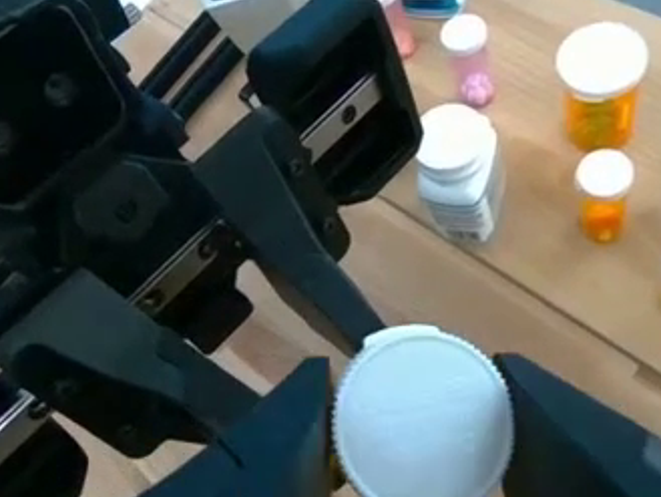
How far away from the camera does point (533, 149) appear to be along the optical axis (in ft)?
1.321

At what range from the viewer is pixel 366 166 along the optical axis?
0.198 metres

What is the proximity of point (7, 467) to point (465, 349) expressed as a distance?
0.125 m

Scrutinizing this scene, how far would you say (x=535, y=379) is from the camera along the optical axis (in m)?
0.092

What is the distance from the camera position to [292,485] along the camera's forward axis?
0.067 m

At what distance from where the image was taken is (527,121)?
1.350 ft

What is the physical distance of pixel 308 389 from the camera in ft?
0.296

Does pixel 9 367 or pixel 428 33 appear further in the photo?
pixel 428 33

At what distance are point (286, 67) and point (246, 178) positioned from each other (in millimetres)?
42

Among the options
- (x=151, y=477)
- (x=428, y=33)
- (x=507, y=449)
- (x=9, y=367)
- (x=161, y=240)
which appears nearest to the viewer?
(x=507, y=449)

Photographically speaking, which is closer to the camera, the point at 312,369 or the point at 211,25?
the point at 312,369

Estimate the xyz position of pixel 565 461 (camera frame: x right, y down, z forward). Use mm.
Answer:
(27, 25, 73)

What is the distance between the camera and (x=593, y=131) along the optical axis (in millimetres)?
370

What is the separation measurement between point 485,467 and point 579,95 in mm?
294

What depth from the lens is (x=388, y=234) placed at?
1.901 ft

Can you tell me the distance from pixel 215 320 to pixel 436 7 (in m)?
0.337

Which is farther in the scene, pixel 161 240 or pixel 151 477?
pixel 151 477

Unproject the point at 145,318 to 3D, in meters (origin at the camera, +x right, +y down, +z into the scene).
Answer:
(-0.043, 0.016, 0.152)

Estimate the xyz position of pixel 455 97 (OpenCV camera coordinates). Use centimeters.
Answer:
(8.4, -10.0, 43.6)

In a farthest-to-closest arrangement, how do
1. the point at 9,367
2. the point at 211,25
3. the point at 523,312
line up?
1. the point at 211,25
2. the point at 523,312
3. the point at 9,367

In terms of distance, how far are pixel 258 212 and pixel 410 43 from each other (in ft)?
1.122

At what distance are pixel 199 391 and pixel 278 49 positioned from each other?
0.097 metres

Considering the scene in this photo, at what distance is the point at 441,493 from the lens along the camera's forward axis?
89 mm
